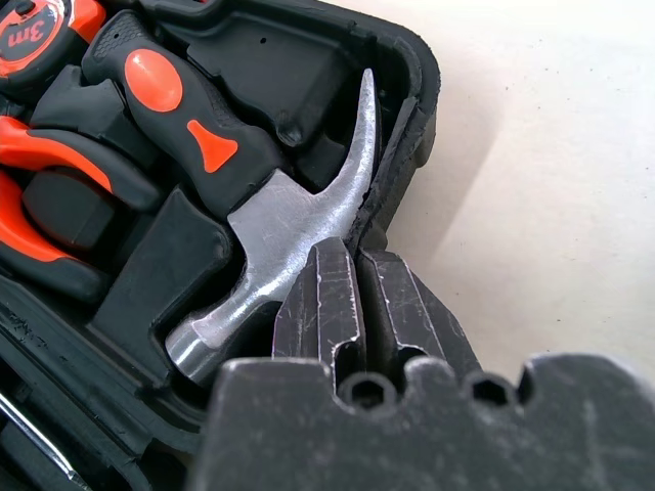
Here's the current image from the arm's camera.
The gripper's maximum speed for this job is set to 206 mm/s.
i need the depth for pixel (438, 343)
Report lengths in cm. About 6.4 centimetres
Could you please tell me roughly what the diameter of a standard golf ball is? A standard golf ball is about 43 millimetres in diameter.
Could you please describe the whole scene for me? A black moulded case lies open on a pale surface, holding a claw hammer and other tools with orange and black handles. A tape measure is partly visible in the upper left corner. The dark jaws of a gripper reach in from the bottom of the view.
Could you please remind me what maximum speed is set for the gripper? 206 mm/s
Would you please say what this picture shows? It shows a robot gripper's jaws above an open black tool case containing a claw hammer and other orange and black tools.
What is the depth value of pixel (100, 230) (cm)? About 14.1 centimetres
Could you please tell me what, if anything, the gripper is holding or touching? The gripper does not appear to be holding anything, though its jaws are over the edge of the case near the hammer, and I can't tell whether they touch it.
